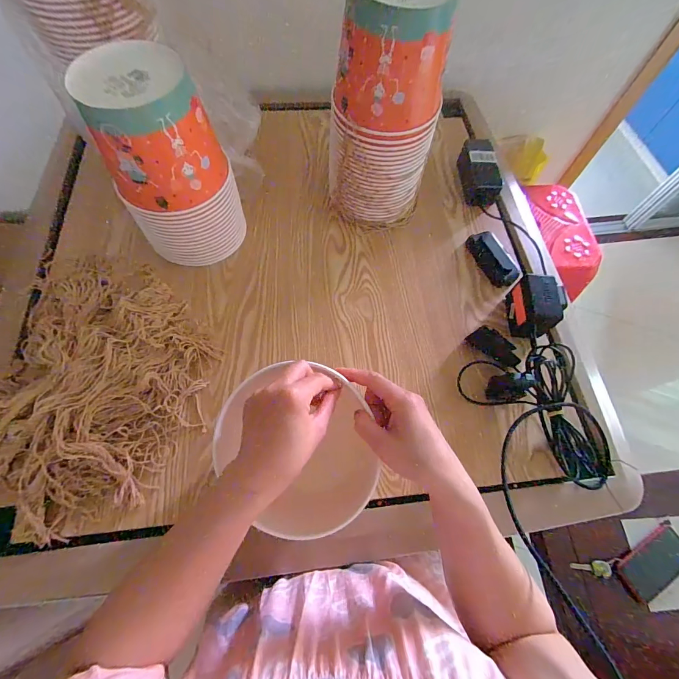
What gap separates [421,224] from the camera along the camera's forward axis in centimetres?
64.4

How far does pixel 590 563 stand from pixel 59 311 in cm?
106.7

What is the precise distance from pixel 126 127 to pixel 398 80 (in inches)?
12.82

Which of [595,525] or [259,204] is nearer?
[259,204]

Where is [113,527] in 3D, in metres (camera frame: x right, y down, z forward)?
(-0.276, 0.230, 0.422)

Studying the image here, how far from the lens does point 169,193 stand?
0.448 m

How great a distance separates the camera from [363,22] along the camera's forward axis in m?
0.403

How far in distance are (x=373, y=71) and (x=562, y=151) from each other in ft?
3.547

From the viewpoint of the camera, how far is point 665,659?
0.636 meters

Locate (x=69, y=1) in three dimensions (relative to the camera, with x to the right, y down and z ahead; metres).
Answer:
(-0.342, -0.428, 0.438)

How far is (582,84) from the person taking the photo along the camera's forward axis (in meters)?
1.054

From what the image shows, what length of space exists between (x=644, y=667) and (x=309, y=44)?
138.9cm

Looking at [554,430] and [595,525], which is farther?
[595,525]

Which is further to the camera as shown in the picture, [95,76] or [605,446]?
[605,446]

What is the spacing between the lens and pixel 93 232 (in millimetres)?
590

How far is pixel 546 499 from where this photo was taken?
0.474 meters

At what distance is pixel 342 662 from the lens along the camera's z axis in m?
0.281

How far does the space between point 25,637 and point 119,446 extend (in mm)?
442

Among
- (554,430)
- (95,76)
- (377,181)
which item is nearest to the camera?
(95,76)

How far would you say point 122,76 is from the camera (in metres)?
0.399

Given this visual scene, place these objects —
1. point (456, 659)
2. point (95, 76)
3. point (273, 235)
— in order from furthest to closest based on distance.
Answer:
point (273, 235), point (95, 76), point (456, 659)

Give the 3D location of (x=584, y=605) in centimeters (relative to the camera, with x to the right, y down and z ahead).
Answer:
(50.0, 54.2, 70.5)

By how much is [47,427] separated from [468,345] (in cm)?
56.4
